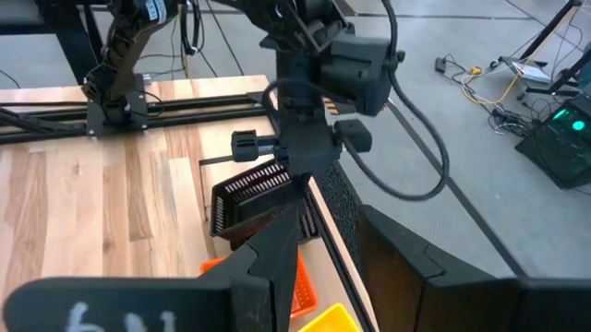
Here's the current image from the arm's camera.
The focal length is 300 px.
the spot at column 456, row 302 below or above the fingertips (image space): Below
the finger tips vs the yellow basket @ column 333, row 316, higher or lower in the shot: Higher
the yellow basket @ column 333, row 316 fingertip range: 15.4 inches
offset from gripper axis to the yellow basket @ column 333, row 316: Right: 1.5 inches and down: 12.1 inches
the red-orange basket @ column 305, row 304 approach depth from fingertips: 10.4 inches
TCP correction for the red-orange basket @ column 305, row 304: Left: 0.1 inches and down: 12.3 inches
